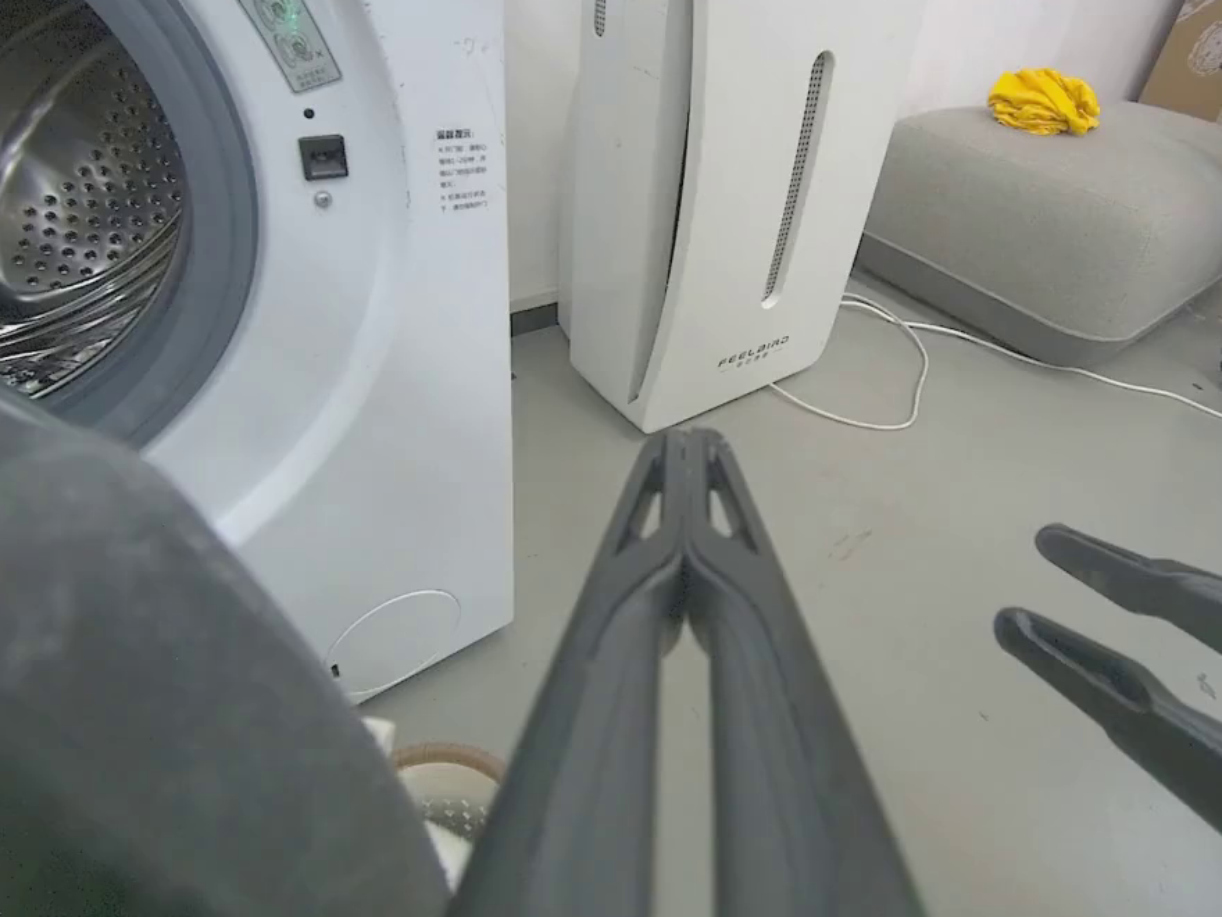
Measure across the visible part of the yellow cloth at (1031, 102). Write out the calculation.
Actual size ≈ 19.3 cm
Opposite edges: (988, 102), (1097, 102)
Size in pixels = 1097 - 988 = 109 px
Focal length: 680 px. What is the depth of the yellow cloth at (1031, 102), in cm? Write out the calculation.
Depth = focal length · actual size / size in pixels = 680 · 19.3 / 109 = 120.4 cm
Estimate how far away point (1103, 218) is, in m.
1.09
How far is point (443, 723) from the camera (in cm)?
59.5
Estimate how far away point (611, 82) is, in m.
0.77
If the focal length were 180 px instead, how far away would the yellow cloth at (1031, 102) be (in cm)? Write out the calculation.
Depth = focal length · actual size / size in pixels = 180 · 19.3 / 109 = 31.9 cm
